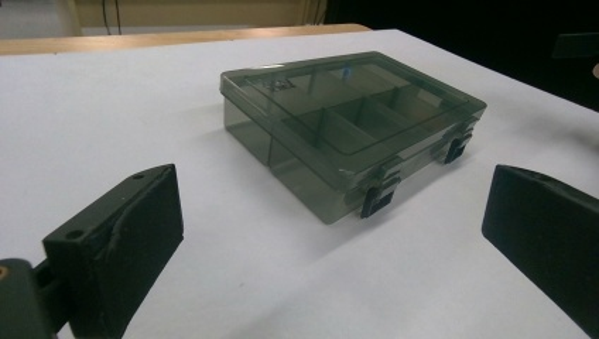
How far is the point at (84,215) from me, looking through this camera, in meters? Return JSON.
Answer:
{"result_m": 0.062}
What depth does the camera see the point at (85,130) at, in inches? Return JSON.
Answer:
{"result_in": 8.7}
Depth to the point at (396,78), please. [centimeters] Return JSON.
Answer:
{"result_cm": 30.7}
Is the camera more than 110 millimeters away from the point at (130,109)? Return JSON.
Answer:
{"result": true}
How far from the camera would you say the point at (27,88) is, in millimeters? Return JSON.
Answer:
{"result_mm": 249}
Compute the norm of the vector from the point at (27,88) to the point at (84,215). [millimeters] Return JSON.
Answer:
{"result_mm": 269}
